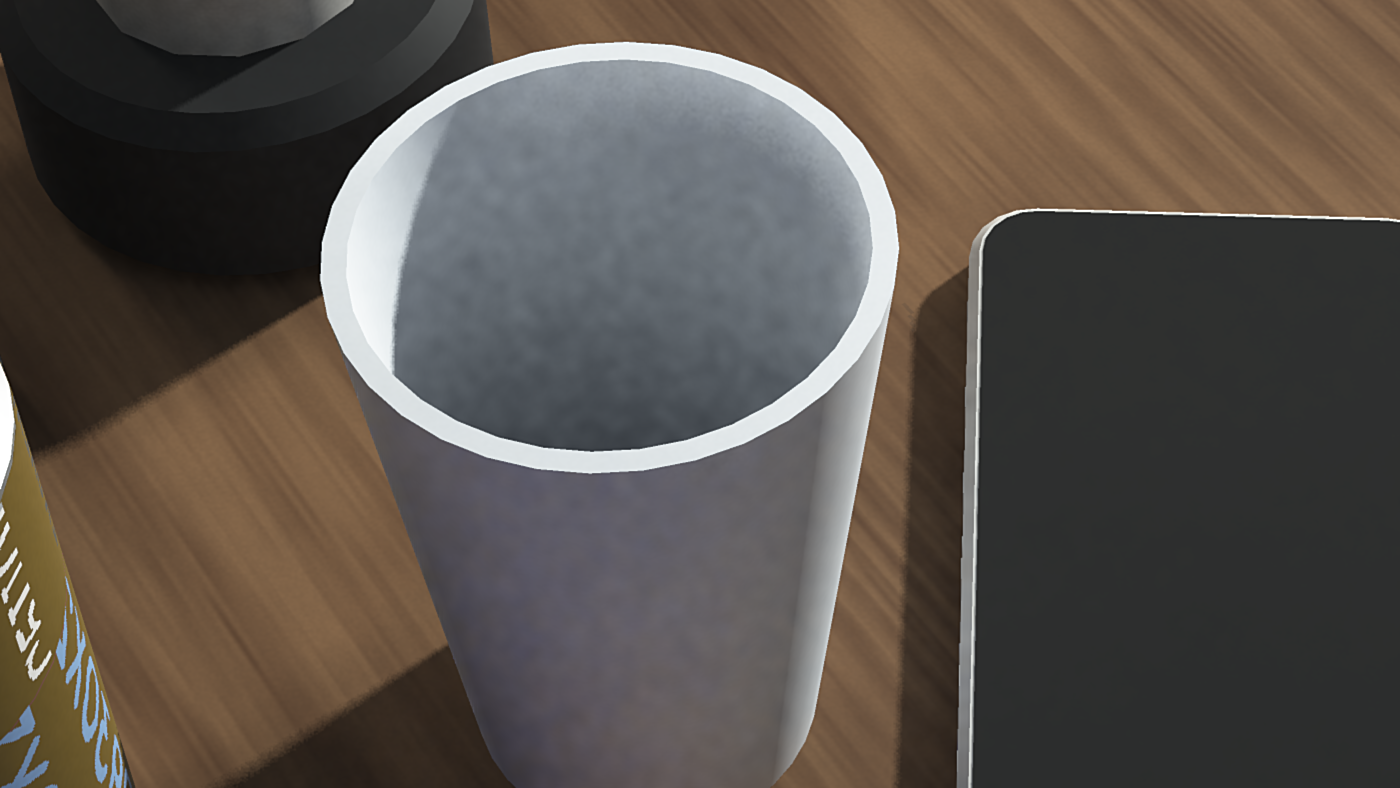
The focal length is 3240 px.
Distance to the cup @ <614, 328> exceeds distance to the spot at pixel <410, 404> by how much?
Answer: 6.4 centimetres.
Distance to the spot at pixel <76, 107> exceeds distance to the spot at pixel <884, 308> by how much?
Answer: 10.8 centimetres.
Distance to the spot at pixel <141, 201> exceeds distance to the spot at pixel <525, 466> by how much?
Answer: 12.7 centimetres.
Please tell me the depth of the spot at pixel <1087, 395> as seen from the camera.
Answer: 46.6 centimetres.
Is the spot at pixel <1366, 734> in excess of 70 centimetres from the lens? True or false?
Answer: False.
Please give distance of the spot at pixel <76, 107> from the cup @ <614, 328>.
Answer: 10.0 centimetres.
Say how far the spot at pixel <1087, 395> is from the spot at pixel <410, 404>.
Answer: 13.6 centimetres.
